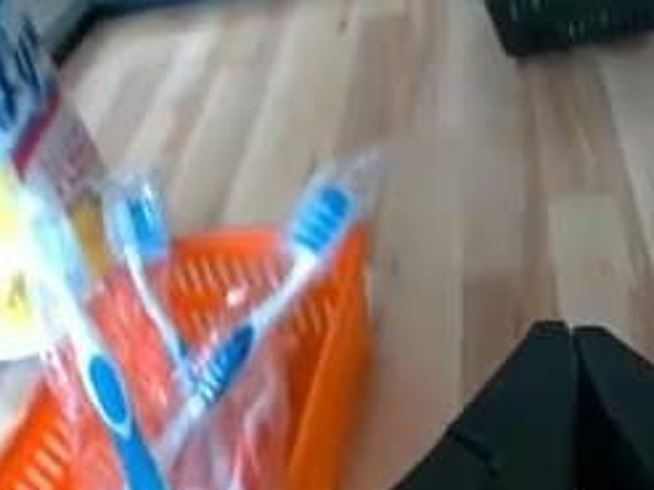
From the lens, the spot at 501,141 is about 483 mm away.
The spot at 398,56 sits 596 mm from the camera.
Going straight from the spot at 533,263 to the spot at 501,141 covers 109 mm.
The depth of the spot at 578,199 is 423 mm.
Comparing how far the spot at 178,488 and the spot at 533,263 are from the camera, the farther is the spot at 533,263.
Looking through the camera, the spot at 594,427 is about 83 mm away.
